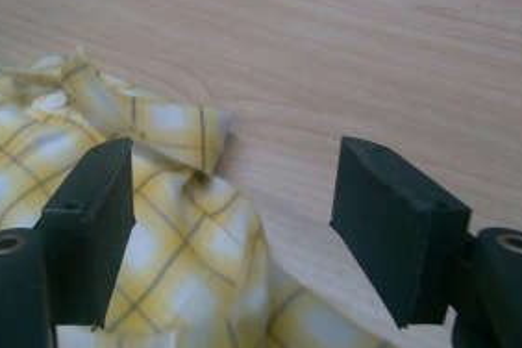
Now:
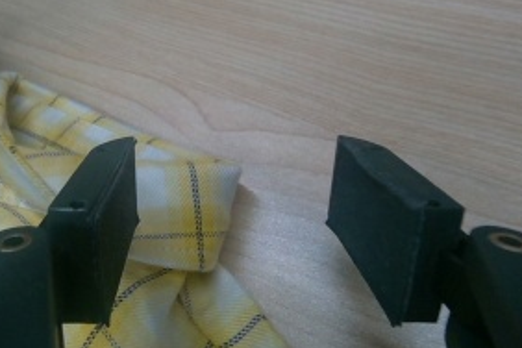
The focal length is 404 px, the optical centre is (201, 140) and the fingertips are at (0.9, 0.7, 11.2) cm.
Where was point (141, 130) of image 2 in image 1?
[161, 95]
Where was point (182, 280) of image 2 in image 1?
[190, 174]
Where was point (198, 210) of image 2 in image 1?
[204, 133]
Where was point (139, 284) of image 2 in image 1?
[163, 170]
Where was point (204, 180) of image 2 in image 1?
[209, 118]
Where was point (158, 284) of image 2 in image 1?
[175, 172]
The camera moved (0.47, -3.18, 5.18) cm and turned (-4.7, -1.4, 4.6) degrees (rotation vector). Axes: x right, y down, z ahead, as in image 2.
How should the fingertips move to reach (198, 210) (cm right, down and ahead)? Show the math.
Same point in image 1: (204, 133)
Lens distortion: small
With the camera's turn undone = (204, 133) rotated by (4.7, 1.4, -4.6) degrees = (212, 99)
Parallax in y = 99 - 210 = -111 px
Pixels from centre = 99 - 140 = -41 px
Depth = (focal length * move down - pixels from centre * move ahead) / parallax = (404 * (-3.18) - (-41) * 5.18) / (-111) = (-1284.72 - (-212.38)) / (-111) = -1072.34 / (-111) = 9.7 cm
Right of the camera = (x - centre x) * depth / focal length = (198 - 201) * 9.7 / 404 = -0.1 cm
Down from the camera = (y - centre y) * depth / focal length = (210 - 140) * 9.7 / 404 = 1.7 cm
From the fingertips = (right, down, depth) - fingertips = (-0.1, 1.7, 9.7) - (0.9, 0.7, 11.2) = (-1.0, 1.0, -1.5) cm
Would the fingertips close on that exact spot? yes
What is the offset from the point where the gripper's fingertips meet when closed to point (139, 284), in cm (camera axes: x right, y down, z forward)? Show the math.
Same point in image 1: (163, 170)
Lens distortion: small
With the camera's turn undone = (163, 170) rotated by (4.7, 1.4, -4.6) degrees = (174, 139)
Parallax in y = 139 - 284 = -145 px
Pixels from centre = 139 - 140 = -1 px
Depth = (focal length * move down - pixels from centre * move ahead) / parallax = (404 * (-3.18) - (-1) * 5.18) / (-145) = (-1284.72 - (-5.18)) / (-145) = -1279.54 / (-145) = 8.8 cm
Right of the camera = (x - centre x) * depth / focal length = (139 - 201) * 8.8 / 404 = -1.4 cm
Down from the camera = (y - centre y) * depth / focal length = (284 - 140) * 8.8 / 404 = 3.1 cm
From the fingertips = (right, down, depth) - fingertips = (-1.4, 3.1, 8.8) - (0.9, 0.7, 11.2) = (-2.3, 2.4, -2.4) cm
Would the fingertips close on that exact spot? maybe
